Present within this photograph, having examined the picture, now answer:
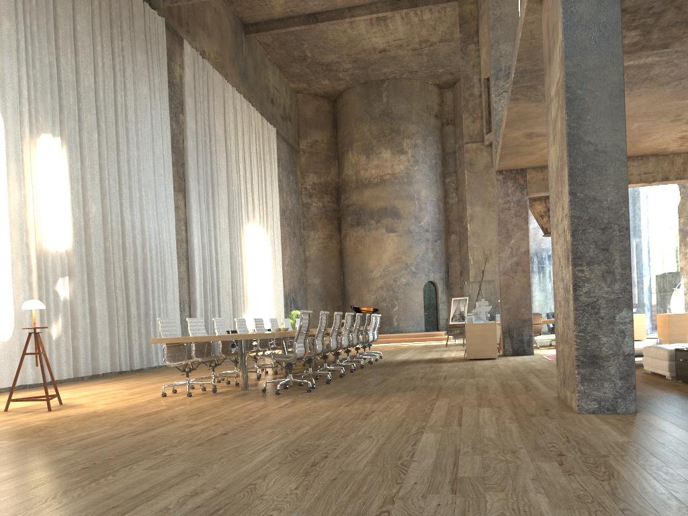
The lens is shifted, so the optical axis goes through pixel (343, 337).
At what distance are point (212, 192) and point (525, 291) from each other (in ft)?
31.6

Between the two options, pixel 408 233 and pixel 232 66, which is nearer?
pixel 232 66

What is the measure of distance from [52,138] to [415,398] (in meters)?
8.46

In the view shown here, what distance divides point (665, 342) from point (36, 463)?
38.4 feet

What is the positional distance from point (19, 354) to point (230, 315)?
873cm

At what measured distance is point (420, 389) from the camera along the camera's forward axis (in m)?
7.05

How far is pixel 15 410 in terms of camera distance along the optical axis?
22.8 feet

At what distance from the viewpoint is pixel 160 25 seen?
48.0ft

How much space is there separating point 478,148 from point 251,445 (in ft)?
56.2

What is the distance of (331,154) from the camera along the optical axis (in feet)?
92.1

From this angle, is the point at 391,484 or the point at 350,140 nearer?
the point at 391,484

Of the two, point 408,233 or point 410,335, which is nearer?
point 410,335

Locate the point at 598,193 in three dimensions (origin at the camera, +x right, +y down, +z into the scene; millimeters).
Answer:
(2026, -1145, 4693)

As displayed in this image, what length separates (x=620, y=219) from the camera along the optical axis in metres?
4.66

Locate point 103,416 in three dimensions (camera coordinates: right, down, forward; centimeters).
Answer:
(-244, 80, 598)

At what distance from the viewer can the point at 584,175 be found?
4710 millimetres

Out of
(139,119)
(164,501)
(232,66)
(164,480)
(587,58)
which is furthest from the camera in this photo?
(232,66)

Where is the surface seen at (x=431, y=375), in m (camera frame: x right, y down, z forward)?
(1.29, 0.56, 8.71)

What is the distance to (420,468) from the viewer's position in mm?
3245

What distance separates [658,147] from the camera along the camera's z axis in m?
11.1

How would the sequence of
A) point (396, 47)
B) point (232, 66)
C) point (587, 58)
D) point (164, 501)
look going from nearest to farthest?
point (164, 501) < point (587, 58) < point (232, 66) < point (396, 47)

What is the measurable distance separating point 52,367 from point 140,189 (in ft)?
16.2

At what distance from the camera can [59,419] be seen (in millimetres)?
5940
